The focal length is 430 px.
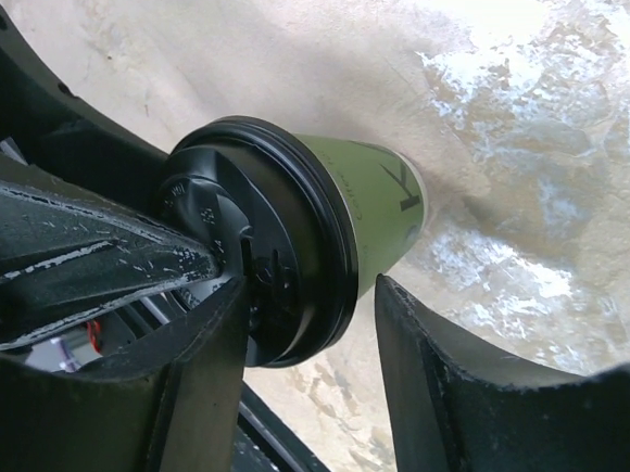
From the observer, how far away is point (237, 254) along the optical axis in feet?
0.445

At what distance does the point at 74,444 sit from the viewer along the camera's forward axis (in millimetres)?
47

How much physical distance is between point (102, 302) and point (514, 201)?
7.03 inches

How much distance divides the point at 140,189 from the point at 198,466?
0.443 feet

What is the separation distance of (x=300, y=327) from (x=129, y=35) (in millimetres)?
310

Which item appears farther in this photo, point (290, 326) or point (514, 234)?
point (514, 234)

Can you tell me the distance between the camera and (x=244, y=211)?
0.127m

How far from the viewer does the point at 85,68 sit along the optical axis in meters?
0.378

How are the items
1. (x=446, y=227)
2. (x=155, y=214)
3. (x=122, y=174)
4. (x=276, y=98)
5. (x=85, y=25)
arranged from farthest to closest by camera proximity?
1. (x=85, y=25)
2. (x=276, y=98)
3. (x=446, y=227)
4. (x=122, y=174)
5. (x=155, y=214)

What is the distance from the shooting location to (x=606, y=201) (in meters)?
0.177

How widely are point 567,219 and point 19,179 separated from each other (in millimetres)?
208

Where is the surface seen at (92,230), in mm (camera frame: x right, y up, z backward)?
(-71, 2, -135)

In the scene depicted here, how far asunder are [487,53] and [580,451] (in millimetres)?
191

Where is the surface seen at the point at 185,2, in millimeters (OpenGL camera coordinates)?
(-89, 161, -291)

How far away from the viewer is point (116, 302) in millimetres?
149

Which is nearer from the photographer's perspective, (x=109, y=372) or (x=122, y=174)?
(x=109, y=372)

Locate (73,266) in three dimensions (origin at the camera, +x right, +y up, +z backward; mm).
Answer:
(-80, -10, -141)

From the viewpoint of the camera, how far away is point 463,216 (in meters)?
0.214

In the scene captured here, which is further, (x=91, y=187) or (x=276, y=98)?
(x=276, y=98)

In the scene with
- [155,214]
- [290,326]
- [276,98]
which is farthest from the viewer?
[276,98]

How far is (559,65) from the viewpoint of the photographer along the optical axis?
17.6 centimetres

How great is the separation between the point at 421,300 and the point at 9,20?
0.229 meters

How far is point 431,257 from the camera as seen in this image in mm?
228
